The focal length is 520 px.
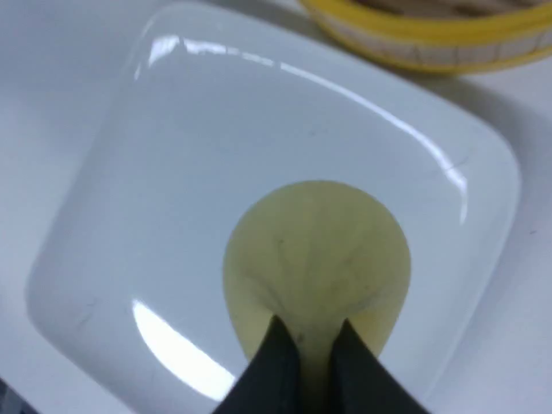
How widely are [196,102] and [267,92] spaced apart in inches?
1.83

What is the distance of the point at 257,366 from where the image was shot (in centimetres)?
9.0

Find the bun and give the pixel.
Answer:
[315, 246]

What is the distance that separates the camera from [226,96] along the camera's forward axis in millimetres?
317

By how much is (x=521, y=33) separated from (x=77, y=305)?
298mm

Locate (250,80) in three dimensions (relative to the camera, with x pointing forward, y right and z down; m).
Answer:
(0.311, -0.015, -0.075)

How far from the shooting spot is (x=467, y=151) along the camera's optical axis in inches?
10.03

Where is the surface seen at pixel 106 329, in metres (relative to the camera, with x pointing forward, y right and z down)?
(0.335, -0.108, 0.079)

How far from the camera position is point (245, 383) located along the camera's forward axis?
8.5 cm

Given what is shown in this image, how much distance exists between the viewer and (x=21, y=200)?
37.7cm

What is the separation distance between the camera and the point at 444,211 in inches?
10.34

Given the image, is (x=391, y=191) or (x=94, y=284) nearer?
(x=391, y=191)

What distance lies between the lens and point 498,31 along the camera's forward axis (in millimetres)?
214

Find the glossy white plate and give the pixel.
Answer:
[195,173]

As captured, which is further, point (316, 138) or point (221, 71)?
point (221, 71)

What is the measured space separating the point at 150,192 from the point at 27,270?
114 millimetres

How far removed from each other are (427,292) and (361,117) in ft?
0.327

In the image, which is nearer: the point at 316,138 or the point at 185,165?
the point at 316,138

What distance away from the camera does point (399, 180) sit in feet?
0.901
